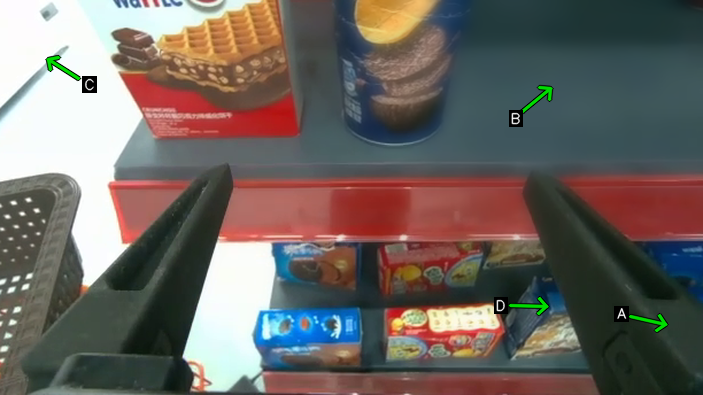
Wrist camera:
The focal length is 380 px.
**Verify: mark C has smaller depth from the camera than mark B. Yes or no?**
No.

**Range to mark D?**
43.1 centimetres.

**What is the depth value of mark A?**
7.2 centimetres.

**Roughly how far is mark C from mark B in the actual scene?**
208.9 centimetres.

